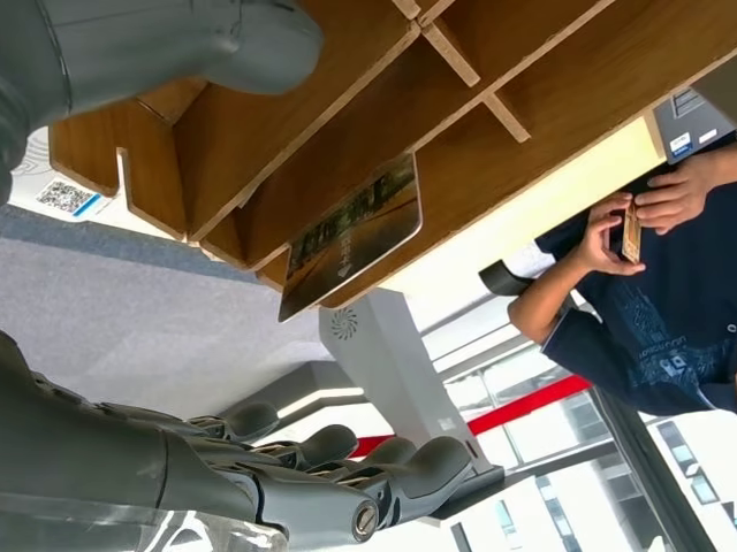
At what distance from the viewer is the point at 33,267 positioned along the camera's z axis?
5.100 feet

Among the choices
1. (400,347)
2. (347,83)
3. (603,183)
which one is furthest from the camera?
(400,347)

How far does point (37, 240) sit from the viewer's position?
4.869 ft

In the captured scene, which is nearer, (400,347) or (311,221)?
(311,221)

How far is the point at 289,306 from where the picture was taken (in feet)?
0.470

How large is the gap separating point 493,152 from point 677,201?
587 mm

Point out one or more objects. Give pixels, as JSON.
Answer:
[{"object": "small tan card", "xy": [631, 234]}, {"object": "wooden compartment tray", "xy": [532, 79]}, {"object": "printed card", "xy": [351, 236]}]

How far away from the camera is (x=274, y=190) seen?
6.81 inches

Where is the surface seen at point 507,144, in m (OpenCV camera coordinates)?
(0.041, -0.040, 0.154)

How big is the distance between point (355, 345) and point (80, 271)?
105.1 centimetres

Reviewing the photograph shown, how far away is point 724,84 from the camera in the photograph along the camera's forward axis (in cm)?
23.5

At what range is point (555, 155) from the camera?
0.475 ft

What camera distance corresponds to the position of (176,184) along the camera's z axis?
0.550 ft

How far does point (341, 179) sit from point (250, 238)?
0.041m

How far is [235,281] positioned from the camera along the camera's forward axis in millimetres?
2107

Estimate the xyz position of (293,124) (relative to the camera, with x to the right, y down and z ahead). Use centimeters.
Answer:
(-2.2, -4.3, 14.1)

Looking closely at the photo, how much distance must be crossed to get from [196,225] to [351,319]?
119.7 centimetres

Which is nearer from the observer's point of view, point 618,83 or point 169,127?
point 618,83
